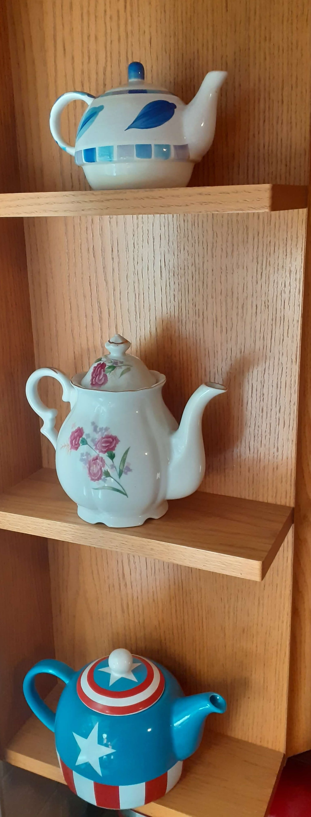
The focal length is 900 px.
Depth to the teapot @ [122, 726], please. 102.3 centimetres
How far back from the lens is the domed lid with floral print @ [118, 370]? 97.7 centimetres
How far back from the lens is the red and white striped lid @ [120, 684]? 105.6 centimetres
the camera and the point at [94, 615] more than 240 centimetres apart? no
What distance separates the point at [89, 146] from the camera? 88.8 centimetres
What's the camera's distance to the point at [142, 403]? 97.1 centimetres
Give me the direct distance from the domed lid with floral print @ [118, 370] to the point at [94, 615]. 40.5 centimetres
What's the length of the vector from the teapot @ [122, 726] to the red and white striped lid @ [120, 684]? 5.1 centimetres
